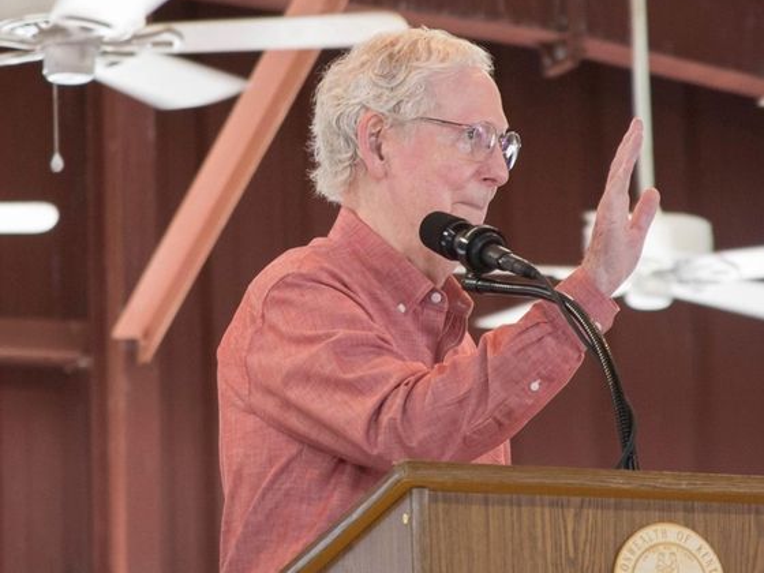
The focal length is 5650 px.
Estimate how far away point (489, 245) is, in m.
5.56
